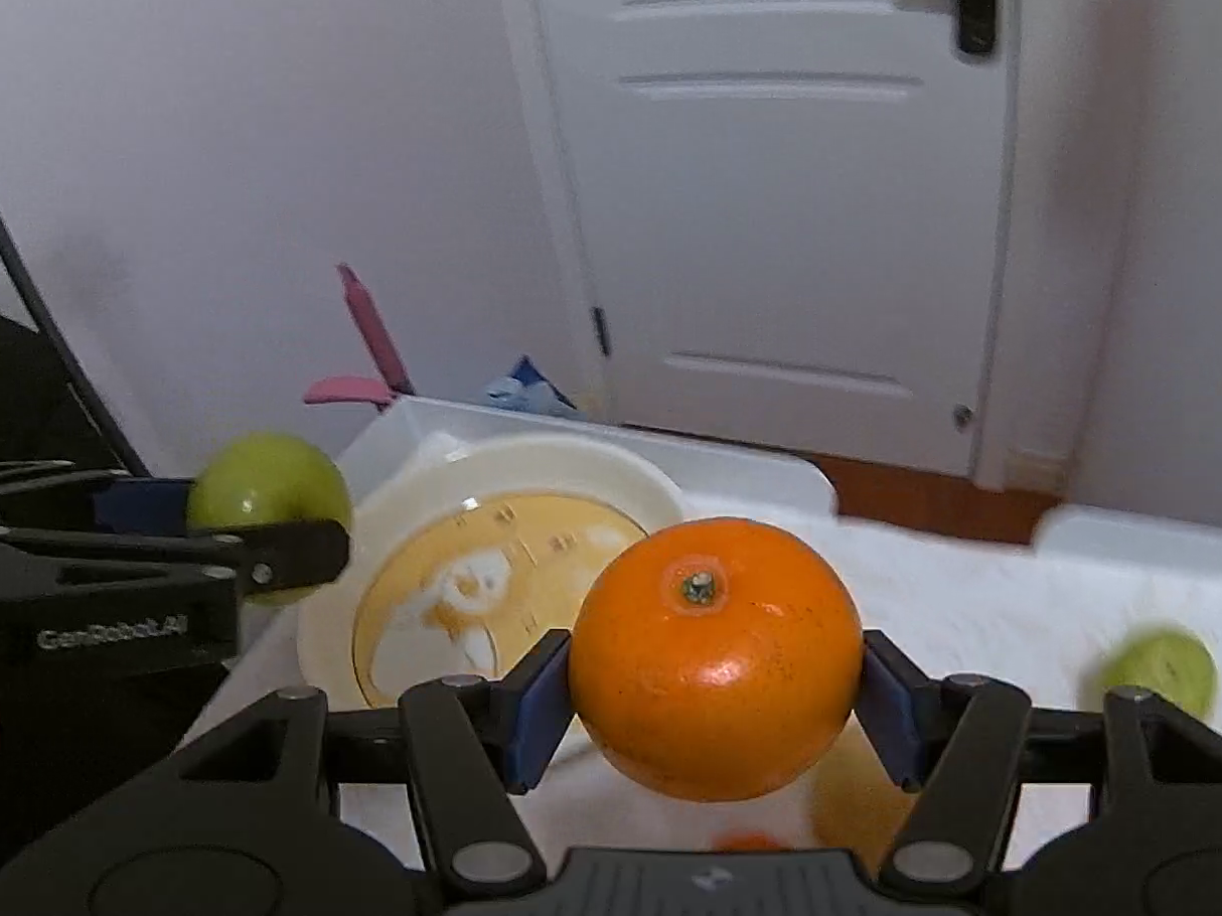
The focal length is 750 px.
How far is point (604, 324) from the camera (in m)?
1.49
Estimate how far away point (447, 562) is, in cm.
37.8
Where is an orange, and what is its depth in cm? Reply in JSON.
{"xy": [719, 640], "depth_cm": 11.5}
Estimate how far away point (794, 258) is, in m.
1.25
